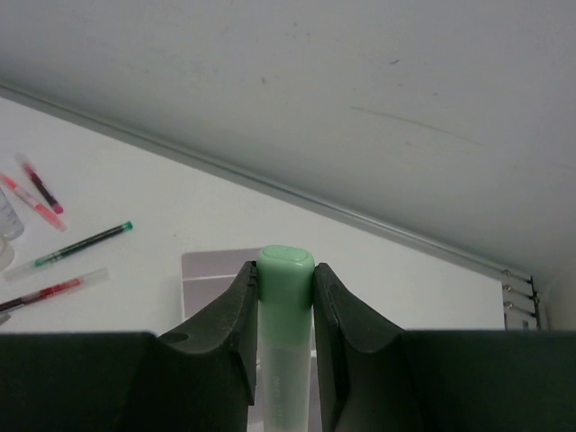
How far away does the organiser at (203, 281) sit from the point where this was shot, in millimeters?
Depth: 311 millimeters.
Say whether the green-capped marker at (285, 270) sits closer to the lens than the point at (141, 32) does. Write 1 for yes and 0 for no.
1
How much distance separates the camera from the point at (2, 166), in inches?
20 inches, roughly.
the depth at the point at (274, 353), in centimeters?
It's about 15 centimeters away.
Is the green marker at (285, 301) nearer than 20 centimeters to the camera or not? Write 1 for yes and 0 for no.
1
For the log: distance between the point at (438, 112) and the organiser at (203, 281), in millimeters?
Just about 344 millimeters.
